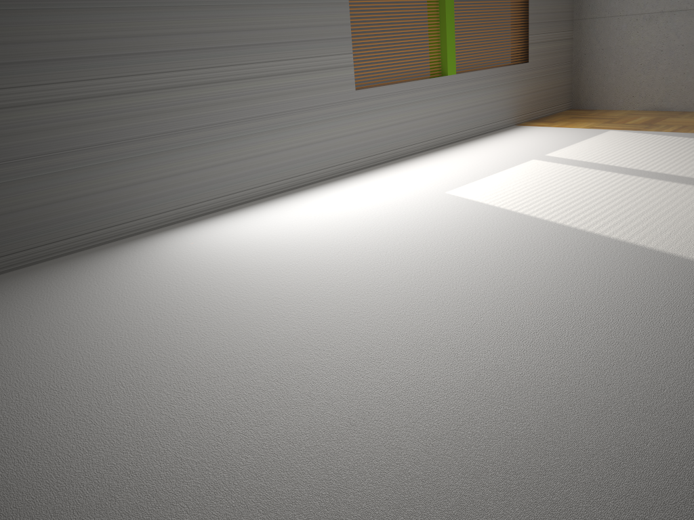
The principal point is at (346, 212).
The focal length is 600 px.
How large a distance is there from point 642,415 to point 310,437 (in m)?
0.92

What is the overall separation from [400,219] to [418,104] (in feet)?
7.10

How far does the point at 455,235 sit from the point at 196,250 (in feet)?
4.73

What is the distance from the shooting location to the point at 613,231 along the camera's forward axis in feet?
10.2

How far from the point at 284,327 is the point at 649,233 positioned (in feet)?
6.35

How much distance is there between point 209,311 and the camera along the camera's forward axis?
2541 millimetres

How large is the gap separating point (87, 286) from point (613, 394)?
2.38 m

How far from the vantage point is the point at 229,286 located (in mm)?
2803

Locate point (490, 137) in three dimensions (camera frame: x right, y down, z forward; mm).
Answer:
(1467, -768, 6132)

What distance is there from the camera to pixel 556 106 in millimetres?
7364

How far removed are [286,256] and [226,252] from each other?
0.38 m

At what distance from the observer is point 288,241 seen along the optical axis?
3375 millimetres

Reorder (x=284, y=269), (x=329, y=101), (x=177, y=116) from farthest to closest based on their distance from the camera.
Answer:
(x=329, y=101) → (x=177, y=116) → (x=284, y=269)

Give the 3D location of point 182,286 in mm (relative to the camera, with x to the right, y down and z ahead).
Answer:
(-782, 352, 2851)

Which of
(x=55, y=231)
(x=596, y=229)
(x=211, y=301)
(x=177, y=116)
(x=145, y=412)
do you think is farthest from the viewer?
(x=177, y=116)

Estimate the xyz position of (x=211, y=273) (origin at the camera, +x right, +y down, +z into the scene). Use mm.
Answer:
(-672, 307, 2976)

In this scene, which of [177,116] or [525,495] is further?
[177,116]

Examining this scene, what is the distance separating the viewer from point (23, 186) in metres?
3.24

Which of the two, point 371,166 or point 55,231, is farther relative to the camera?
point 371,166

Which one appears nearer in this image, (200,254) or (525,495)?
(525,495)

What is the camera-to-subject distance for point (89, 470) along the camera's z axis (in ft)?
5.28

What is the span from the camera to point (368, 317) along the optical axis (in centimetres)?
237

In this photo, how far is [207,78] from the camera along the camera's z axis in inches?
155
